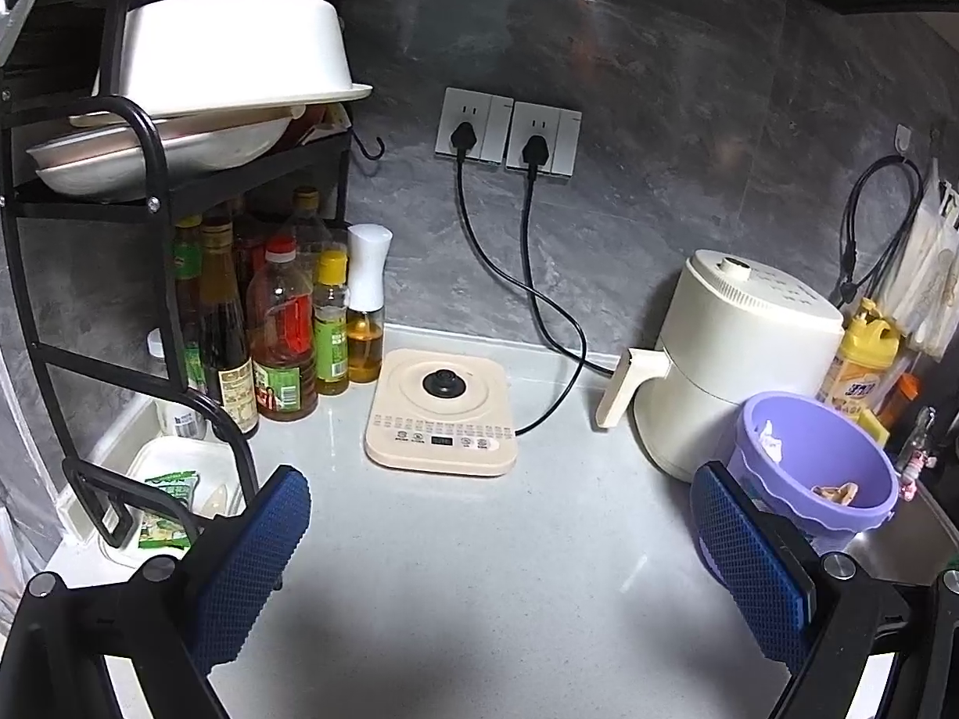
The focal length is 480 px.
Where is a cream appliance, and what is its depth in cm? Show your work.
Position in the image: (439, 413)
Edge pixels: (372, 405), (512, 421)
Size in the image = sqrt((512 - 372)^2 + (421 - 405)^2) = 141 px
Actual size ≈ 17.0 cm
Distance from the camera = focal length * actual size / size in the image = 480 * 17.0 / 141 = 57.9 cm
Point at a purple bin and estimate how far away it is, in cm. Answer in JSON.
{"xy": [826, 448], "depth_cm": 45.3}
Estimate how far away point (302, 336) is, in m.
0.509
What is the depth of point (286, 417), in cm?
53.7
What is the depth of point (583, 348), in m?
0.716
